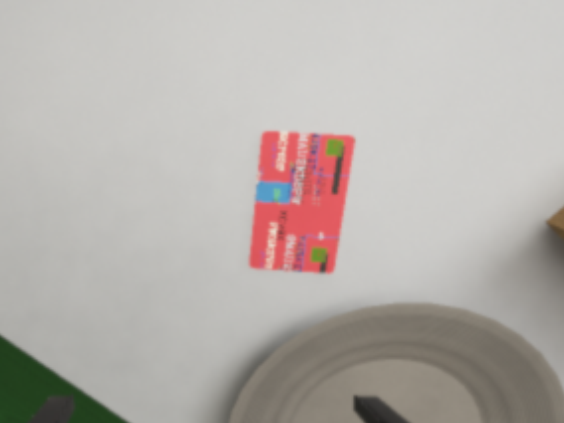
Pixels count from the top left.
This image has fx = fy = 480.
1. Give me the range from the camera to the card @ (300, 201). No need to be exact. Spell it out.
three hundred three millimetres
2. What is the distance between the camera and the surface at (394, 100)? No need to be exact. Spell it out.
two hundred ninety-six millimetres
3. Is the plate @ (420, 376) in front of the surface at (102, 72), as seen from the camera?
no
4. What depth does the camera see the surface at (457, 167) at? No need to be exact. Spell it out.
three hundred twelve millimetres
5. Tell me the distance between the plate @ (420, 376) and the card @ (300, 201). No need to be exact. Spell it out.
one hundred forty-six millimetres
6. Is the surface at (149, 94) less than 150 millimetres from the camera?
no
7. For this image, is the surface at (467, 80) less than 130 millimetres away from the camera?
no
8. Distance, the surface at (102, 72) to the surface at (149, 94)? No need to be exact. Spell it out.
thirty millimetres
